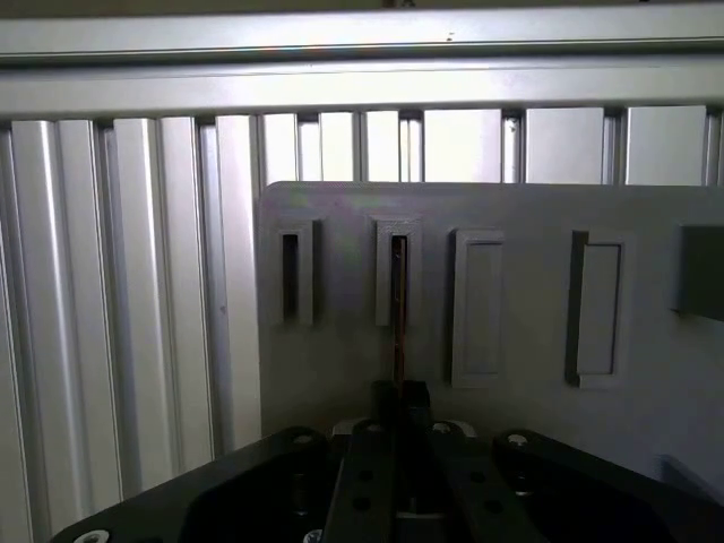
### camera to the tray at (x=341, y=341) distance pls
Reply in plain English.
0.170 m, roughly.

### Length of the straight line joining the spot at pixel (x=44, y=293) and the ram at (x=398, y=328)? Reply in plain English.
Somewhere around 0.142 m.

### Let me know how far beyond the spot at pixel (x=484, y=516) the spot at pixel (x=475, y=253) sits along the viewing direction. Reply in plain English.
That's about 0.085 m.

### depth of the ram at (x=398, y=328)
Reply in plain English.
Maybe 0.163 m.

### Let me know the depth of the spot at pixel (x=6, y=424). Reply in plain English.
Looks like 0.183 m.

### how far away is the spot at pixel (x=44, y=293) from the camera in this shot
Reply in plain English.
Around 0.178 m.

